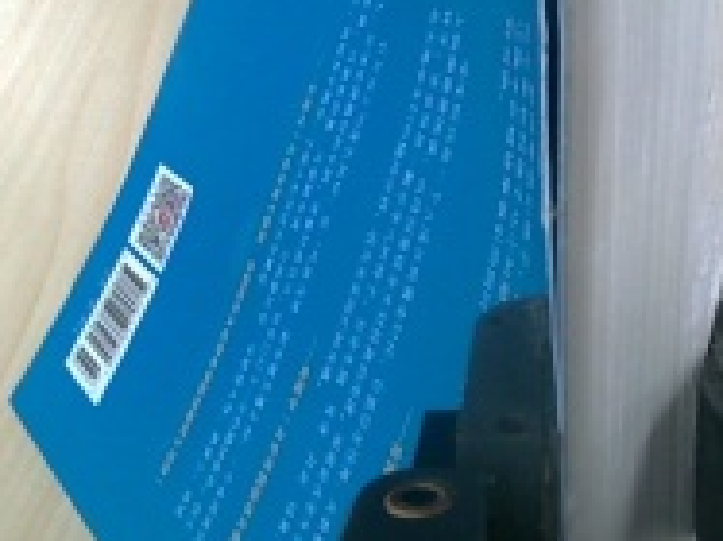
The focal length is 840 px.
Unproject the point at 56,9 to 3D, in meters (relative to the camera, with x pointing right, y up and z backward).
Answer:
(-0.114, 0.100, -0.358)

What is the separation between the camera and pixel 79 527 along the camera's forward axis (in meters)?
0.294

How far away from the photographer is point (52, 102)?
0.346m

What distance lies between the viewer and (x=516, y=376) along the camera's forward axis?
0.294ft

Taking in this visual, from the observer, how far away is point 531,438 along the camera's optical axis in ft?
0.252

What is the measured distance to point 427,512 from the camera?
70mm

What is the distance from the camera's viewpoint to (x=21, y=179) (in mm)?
340

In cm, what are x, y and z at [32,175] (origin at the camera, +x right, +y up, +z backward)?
(-11.7, 3.4, -33.9)

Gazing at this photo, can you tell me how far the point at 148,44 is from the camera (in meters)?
0.342

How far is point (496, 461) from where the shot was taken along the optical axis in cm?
7.7

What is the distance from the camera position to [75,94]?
0.344m
